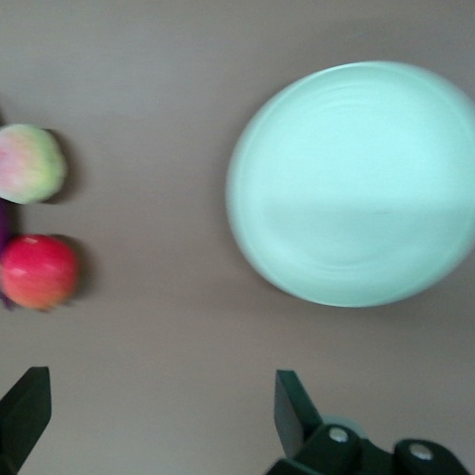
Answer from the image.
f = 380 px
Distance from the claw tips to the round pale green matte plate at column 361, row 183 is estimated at 28.9 centimeters.
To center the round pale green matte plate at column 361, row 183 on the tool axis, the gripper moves 17.6 centimeters to the right and 8.9 centimeters up.
